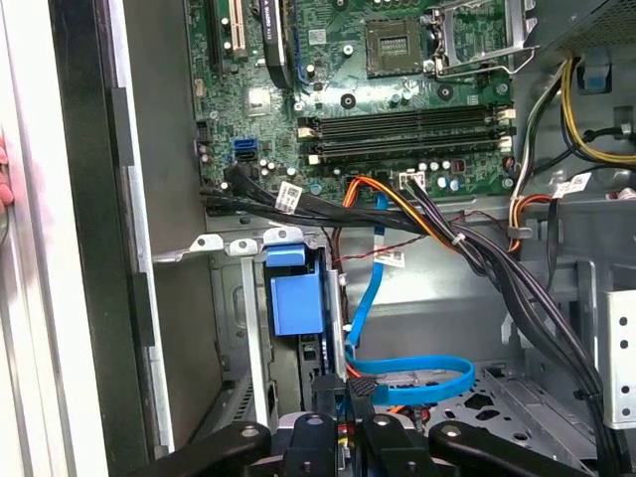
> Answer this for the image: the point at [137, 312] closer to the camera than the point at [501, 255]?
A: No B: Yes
B: Yes
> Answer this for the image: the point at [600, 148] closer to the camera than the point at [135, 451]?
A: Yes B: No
B: No
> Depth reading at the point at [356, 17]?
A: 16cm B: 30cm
B: 30cm
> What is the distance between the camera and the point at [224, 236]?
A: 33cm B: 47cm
A: 33cm
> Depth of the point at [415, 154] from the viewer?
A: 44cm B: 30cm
B: 30cm
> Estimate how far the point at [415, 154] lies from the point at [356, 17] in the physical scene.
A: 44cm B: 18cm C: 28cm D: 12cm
D: 12cm
